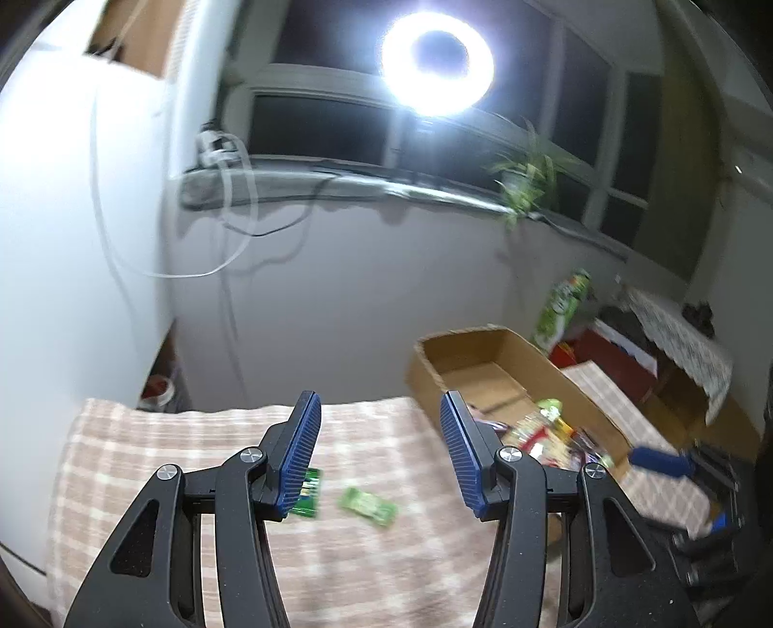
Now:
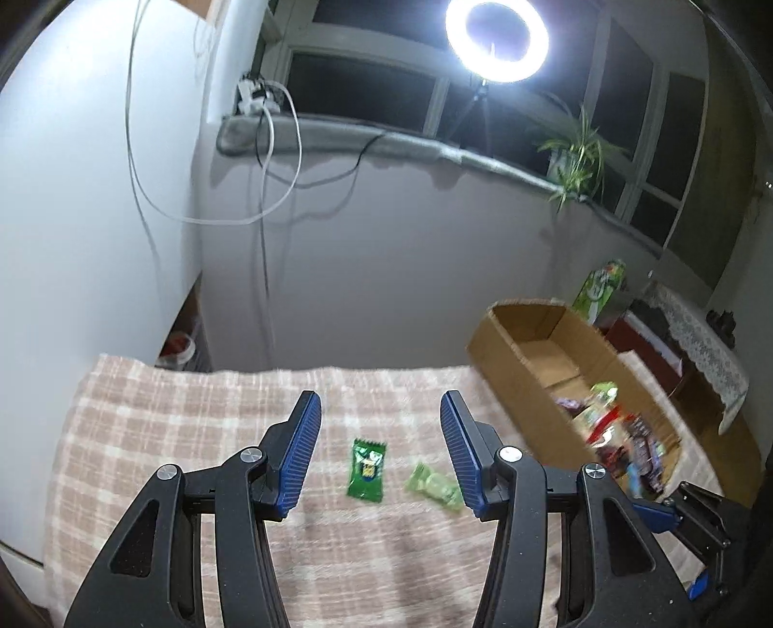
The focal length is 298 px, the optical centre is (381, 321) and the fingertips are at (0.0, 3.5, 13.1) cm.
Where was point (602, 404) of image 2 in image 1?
[535, 424]
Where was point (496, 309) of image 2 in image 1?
[425, 342]
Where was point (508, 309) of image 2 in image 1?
[441, 340]
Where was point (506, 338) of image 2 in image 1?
[430, 370]
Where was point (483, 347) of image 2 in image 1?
[417, 378]
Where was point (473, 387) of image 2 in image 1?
[409, 416]
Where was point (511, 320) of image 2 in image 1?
[448, 349]
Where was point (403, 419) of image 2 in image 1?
[339, 447]
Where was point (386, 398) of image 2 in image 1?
[325, 429]
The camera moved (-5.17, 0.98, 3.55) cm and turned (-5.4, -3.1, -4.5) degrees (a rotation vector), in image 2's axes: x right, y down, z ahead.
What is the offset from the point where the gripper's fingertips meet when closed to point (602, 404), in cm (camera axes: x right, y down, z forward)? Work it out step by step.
Same point in image 1: (535, 424)
Lens distortion: too large to triangulate
Estimated depth ≈ 24.4 cm
Right of the camera ≈ 23.5 cm
Down from the camera ≈ 8.9 cm
Offset = (right, down, depth) − fingertips = (23.5, 8.9, 24.4) − (0.0, 3.5, 13.1) = (23.5, 5.4, 11.3) cm
Is that point where the fingertips would close? no
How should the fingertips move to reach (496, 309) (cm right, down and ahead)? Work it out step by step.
Same point in image 1: (425, 342)
Lens distortion: too large to triangulate
Estimated depth ≈ 29.8 cm
Right of the camera ≈ 12.1 cm
Down from the camera ≈ -1.2 cm
Offset = (right, down, depth) − fingertips = (12.1, -1.2, 29.8) − (0.0, 3.5, 13.1) = (12.1, -4.7, 16.7) cm
Is that point where the fingertips would close? no
